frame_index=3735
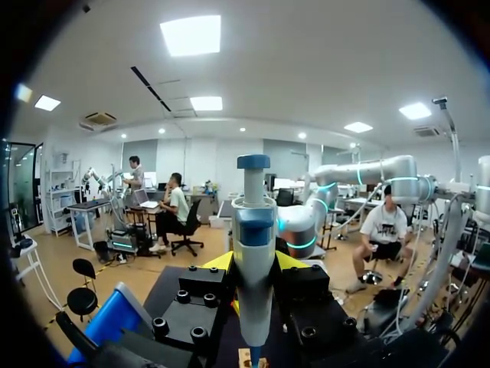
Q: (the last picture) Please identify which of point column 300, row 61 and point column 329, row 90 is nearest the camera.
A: point column 300, row 61
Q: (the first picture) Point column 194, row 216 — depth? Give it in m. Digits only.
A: 2.27
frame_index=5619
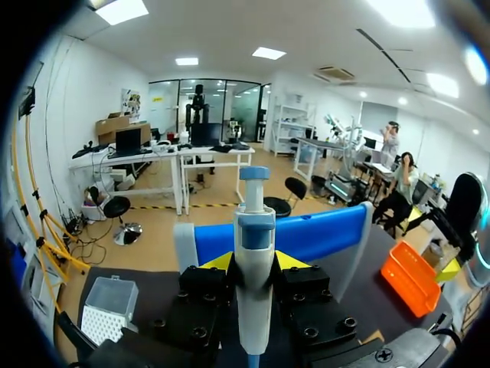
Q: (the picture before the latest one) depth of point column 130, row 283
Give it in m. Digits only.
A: 1.26
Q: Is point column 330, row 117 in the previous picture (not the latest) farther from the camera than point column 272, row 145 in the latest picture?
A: No
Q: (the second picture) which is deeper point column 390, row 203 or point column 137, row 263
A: point column 390, row 203
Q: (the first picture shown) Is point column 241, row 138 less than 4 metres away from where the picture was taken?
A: No
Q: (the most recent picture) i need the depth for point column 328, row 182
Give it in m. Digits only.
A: 2.72
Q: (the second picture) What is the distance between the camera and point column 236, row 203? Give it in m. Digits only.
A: 2.14
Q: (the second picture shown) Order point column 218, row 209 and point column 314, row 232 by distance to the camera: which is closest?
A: point column 314, row 232
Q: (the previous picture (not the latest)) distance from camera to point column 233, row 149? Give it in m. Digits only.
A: 5.30
